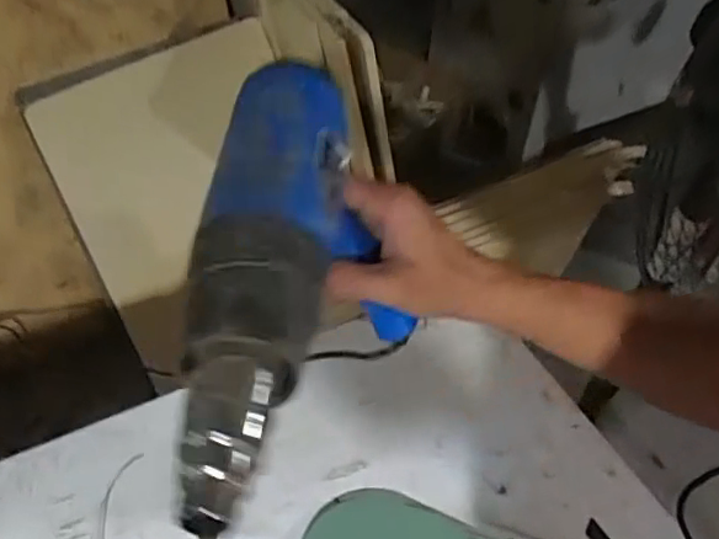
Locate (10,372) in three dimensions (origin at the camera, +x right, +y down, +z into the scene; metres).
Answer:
(-0.970, 0.285, 1.802)

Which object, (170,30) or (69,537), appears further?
(170,30)

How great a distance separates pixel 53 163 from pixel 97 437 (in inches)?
46.48

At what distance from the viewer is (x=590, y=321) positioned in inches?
17.62

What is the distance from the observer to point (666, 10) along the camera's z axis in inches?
89.98

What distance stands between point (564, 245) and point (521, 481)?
503mm

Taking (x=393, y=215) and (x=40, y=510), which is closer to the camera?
(x=393, y=215)

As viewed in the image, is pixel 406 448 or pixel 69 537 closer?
pixel 69 537

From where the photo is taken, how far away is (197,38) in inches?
76.43

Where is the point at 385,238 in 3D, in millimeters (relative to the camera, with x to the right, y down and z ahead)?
(15, -18, 417)

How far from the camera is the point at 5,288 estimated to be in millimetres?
1591

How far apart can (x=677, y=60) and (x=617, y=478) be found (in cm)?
227.3

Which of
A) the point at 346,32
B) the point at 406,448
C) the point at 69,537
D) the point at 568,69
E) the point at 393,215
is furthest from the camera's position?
the point at 568,69

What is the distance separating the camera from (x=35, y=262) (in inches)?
63.77

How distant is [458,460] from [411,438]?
5.4 centimetres

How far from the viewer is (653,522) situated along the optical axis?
713 millimetres

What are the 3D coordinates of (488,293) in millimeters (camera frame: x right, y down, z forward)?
(77, 15, 433)

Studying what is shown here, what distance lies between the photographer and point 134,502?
688mm

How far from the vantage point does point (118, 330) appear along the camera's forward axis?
1.86m

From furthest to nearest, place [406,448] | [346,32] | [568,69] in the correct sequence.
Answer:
[568,69] → [346,32] → [406,448]

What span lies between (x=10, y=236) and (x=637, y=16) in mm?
1923

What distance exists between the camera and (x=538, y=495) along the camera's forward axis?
0.73 m

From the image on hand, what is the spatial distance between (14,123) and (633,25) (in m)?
1.85
